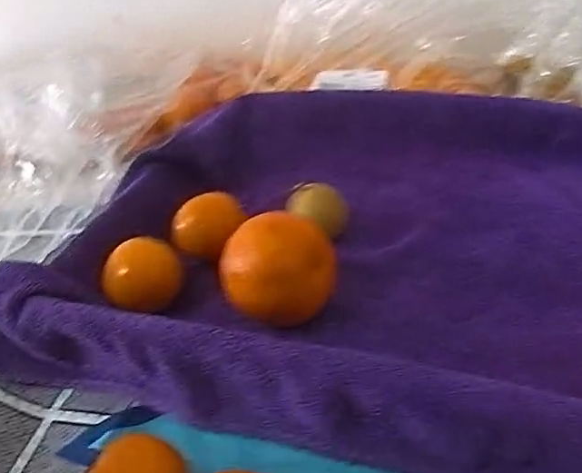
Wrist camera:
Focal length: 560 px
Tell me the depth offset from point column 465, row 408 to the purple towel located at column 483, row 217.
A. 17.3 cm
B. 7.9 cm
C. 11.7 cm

C.

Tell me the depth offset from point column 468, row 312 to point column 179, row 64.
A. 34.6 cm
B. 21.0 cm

B.

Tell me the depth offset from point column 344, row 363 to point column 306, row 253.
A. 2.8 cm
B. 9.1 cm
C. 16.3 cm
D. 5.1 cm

D.

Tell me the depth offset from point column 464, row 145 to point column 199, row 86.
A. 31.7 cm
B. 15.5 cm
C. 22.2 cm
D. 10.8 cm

D.

